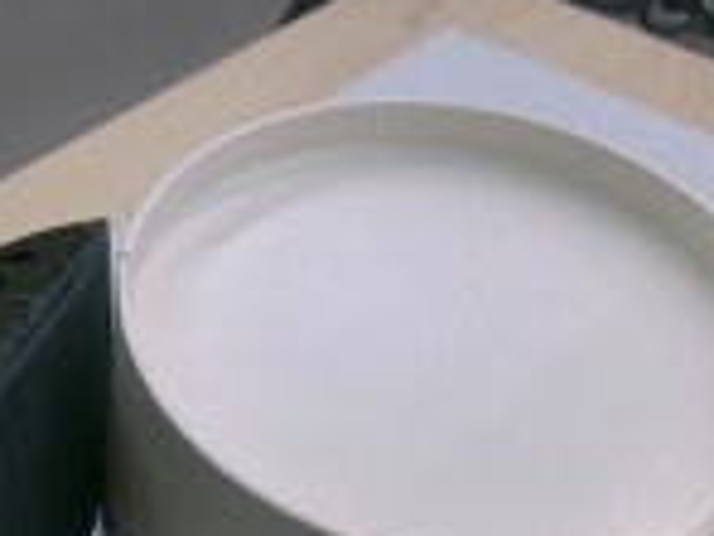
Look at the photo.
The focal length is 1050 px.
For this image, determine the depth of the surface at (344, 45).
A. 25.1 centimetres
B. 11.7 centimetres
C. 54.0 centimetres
C.
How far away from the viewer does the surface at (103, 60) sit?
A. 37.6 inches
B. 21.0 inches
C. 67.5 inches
C.
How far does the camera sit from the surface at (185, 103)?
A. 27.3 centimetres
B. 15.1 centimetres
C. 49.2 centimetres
C.
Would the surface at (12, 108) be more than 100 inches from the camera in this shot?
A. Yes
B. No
B.
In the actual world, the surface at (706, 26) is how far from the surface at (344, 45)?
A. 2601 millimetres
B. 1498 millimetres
B.
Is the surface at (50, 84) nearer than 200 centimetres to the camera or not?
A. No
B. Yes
B.
